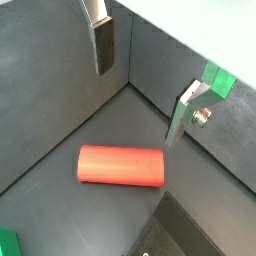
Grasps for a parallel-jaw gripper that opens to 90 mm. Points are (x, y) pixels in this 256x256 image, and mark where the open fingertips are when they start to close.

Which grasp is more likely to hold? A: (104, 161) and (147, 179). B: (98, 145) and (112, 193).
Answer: B

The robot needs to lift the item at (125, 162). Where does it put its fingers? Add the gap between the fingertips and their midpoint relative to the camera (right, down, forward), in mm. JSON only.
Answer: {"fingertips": [[117, 199], [126, 143]], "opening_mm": 89, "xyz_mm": [-5, 57, 297]}

